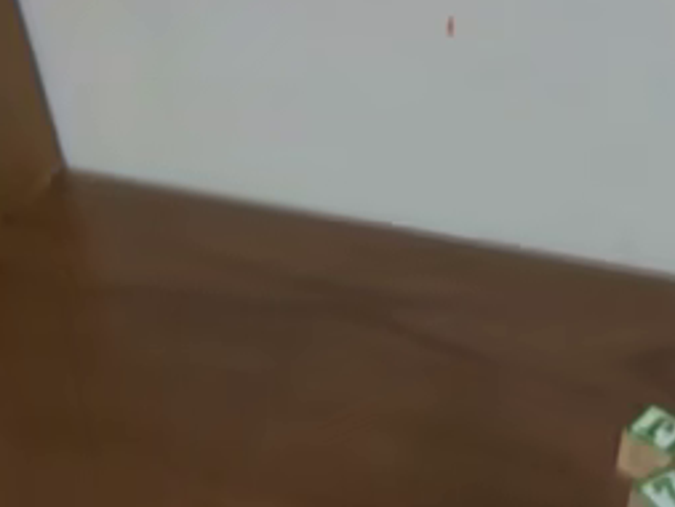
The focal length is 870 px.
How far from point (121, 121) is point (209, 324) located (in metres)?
0.228

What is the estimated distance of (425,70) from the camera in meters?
0.608

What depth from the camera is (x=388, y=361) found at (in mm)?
563

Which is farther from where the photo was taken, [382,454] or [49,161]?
[49,161]

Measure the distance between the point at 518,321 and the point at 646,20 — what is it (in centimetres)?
21.4

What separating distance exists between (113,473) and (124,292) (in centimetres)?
17.0

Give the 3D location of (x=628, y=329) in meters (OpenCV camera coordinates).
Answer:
(0.198, 0.052, 0.566)

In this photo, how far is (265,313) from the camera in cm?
61.3

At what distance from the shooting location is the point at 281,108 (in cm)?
67.7

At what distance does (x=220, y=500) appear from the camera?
48.4cm

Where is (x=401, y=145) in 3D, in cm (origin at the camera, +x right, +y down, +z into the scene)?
(5.0, -8.0, 65.0)

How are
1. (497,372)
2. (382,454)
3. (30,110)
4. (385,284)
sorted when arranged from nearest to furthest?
(382,454)
(497,372)
(385,284)
(30,110)

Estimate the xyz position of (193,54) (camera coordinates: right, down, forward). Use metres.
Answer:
(-0.105, -0.150, 0.685)

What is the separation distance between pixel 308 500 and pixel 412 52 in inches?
12.20

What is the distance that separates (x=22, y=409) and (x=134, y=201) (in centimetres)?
23.7

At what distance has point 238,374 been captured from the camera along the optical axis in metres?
0.564

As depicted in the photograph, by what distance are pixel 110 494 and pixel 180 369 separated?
10.1cm

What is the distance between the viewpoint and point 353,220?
2.297 feet

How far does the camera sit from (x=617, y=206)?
0.602 m

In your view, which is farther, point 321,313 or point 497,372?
point 321,313

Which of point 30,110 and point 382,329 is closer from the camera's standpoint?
point 382,329

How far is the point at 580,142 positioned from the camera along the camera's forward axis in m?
0.589

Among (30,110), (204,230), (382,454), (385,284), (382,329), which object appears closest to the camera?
(382,454)
